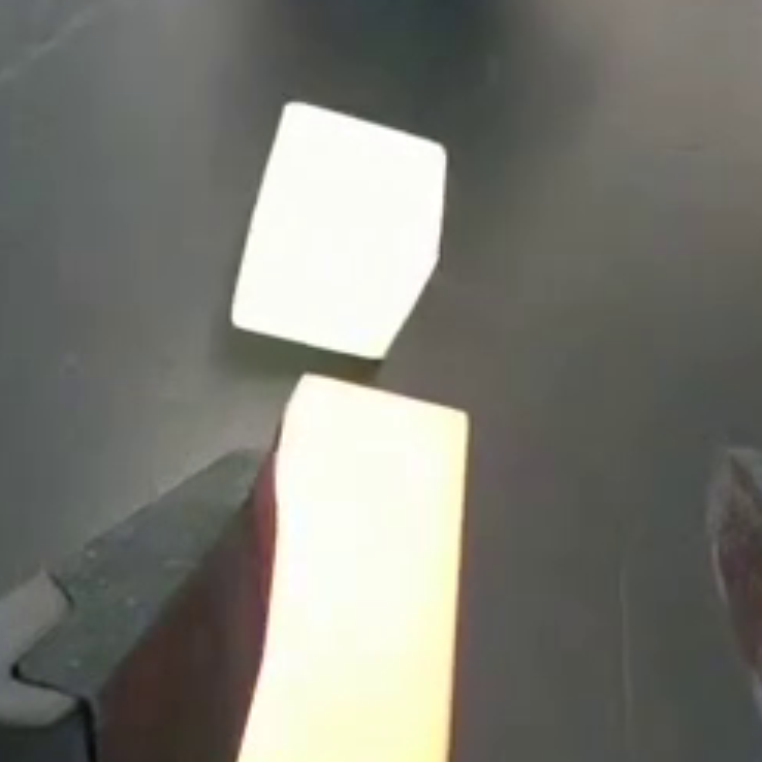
<question>Which is safer from a crop that removes the top part of the photo, the red bar or the yellow cube at (339, 233)?</question>
<answer>the red bar</answer>
<question>With scissors working down from the picture's top, which of the yellow cube at (339, 233) or the red bar do they reach first?</question>
<answer>the yellow cube</answer>
